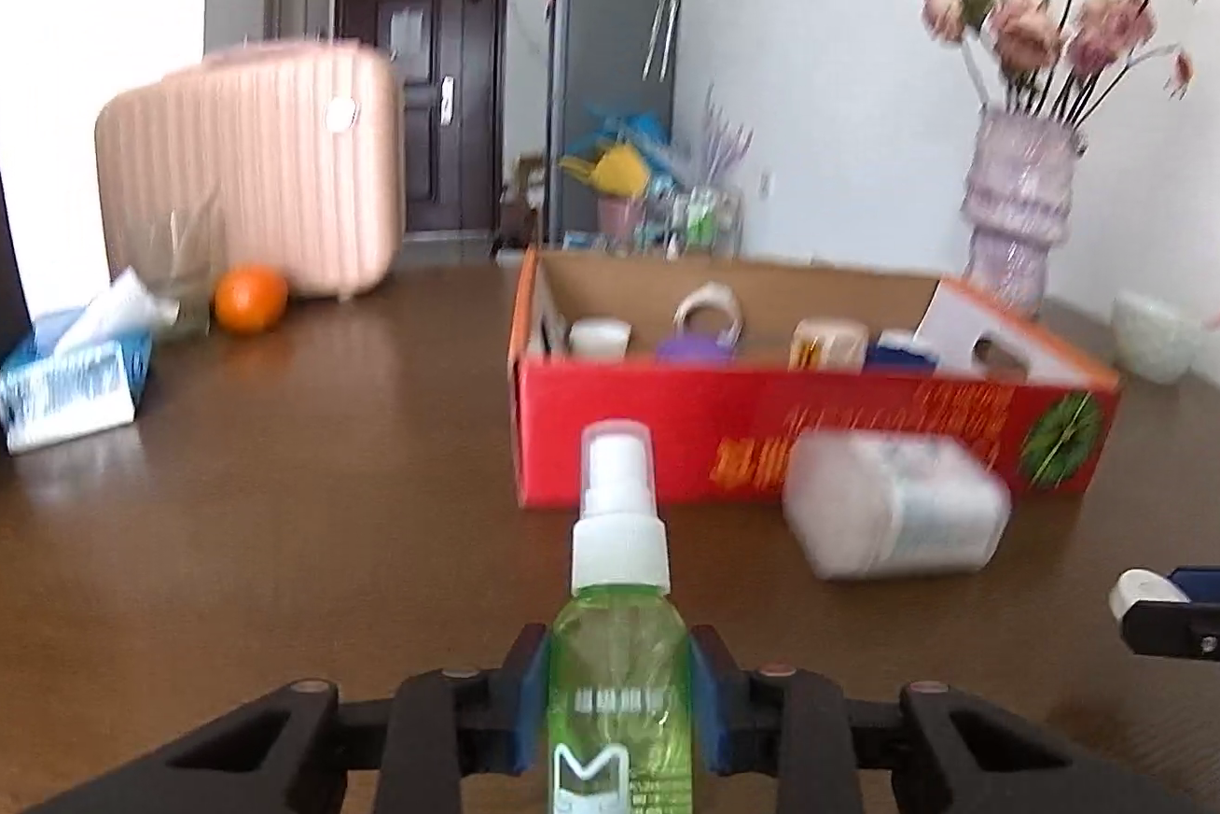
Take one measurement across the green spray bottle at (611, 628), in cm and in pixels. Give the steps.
Actual size ≈ 2.7 cm
Edges: (552, 628), (685, 628)
Size in pixels = 685 - 552 = 133 px
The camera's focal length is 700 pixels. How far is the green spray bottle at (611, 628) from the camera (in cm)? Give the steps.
Distance = focal length × actual size / size in pixels = 700 × 2.7 / 133 = 14.2 cm
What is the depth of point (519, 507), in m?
0.311
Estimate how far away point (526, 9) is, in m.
3.867
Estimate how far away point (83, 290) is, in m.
2.230
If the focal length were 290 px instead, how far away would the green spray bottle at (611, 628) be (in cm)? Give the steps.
Distance = focal length × actual size / size in pixels = 290 × 2.7 / 133 = 5.9 cm
